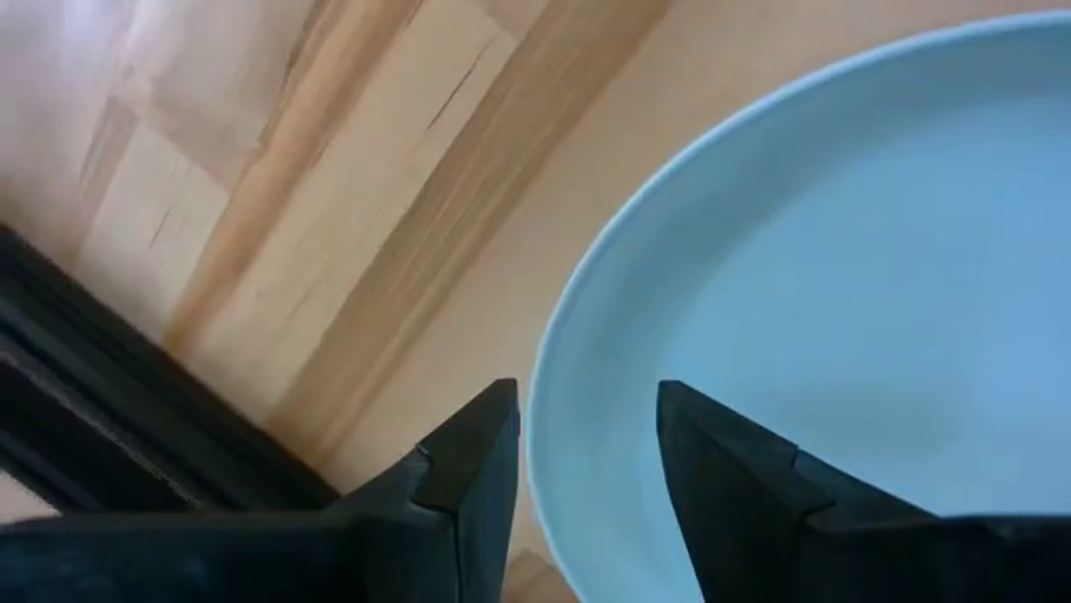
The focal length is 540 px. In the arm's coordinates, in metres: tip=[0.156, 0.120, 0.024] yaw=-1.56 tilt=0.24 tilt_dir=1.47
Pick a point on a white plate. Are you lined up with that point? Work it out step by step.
White plate: at (824, 275)
Going straight down, the gripper lands at: (608, 345)
Error right in the image ~ 0.048 m
Error up in the image ~ 0.020 m
Image right, in the arm's axes = (cos(yaw), sin(yaw)) = (cos(-1.56), sin(-1.56)) = (0.011, -1.000)
Image up, in the arm's axes = (-sin(yaw), cos(yaw)) = (1.000, 0.011)
Move = error right * image right + error up * image up = 0.048 * (0.011, -1.000) + 0.020 * (1.000, 0.011) = (0.021, -0.048) m
Target = tip + move = (0.156, 0.120) + (0.021, -0.048) = (0.177, 0.072) m
Distance to move = sqrt(0.021**2 + (-0.048)**2) = 0.052 m
Lined up (within 0.02 m)? 0.052 >= 0.02, so no
